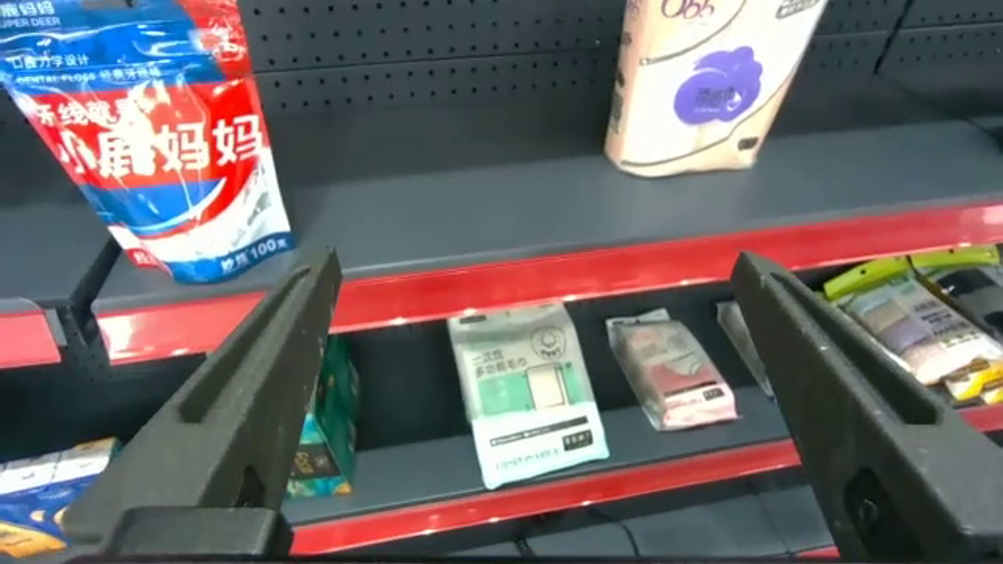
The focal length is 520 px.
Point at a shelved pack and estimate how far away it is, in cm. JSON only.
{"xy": [127, 79], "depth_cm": 34.3}
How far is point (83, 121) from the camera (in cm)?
35.8
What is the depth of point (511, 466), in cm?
69.9
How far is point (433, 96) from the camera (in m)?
0.64
